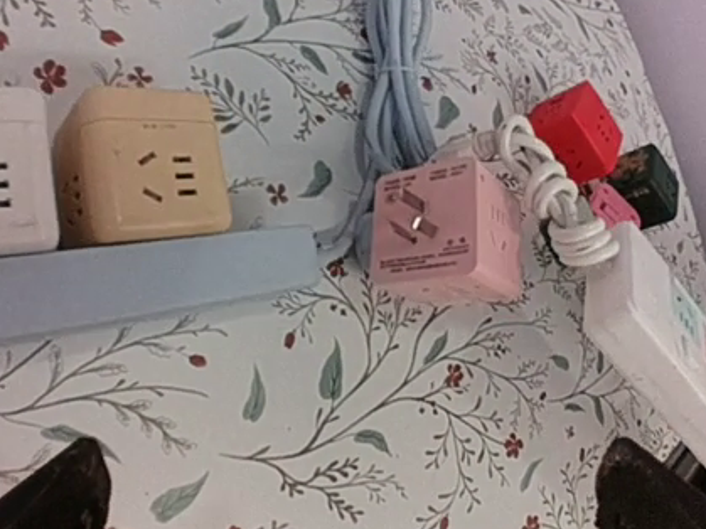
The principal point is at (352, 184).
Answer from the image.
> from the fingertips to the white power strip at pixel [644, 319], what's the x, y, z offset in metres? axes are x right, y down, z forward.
0.137, 0.010, 0.149
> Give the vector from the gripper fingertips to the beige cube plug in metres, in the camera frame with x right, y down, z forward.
-0.077, -0.062, 0.106
